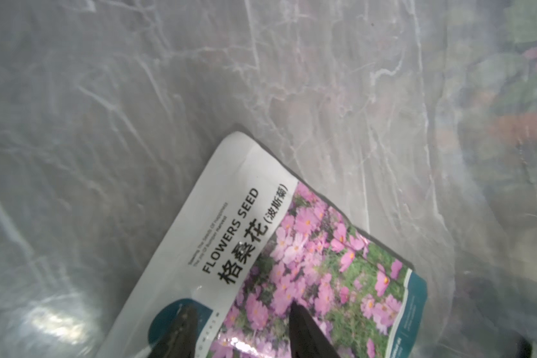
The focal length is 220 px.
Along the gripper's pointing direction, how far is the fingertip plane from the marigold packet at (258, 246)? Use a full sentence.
Moving straight along its axis, the tool tip reaches the level of the marigold packet at (258, 246) after 1 in.
